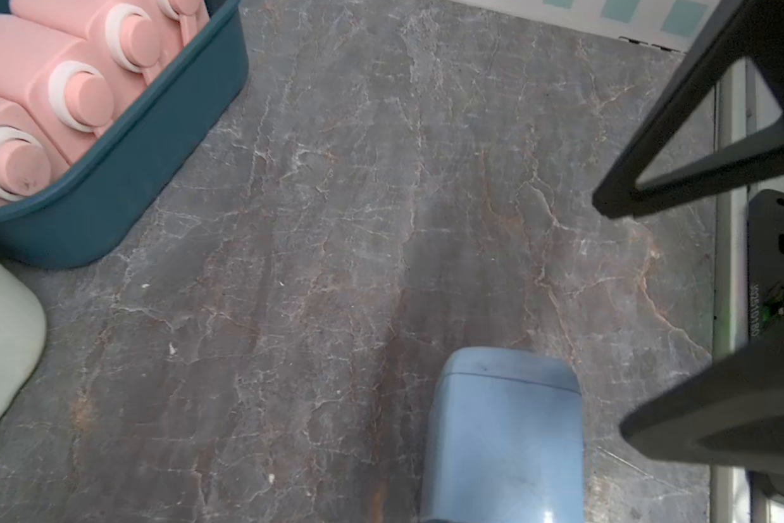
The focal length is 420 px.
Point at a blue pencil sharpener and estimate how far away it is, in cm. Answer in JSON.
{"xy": [504, 446], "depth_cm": 15.2}
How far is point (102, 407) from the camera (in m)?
0.23
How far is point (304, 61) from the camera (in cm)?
35.9
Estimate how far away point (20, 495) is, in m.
0.21
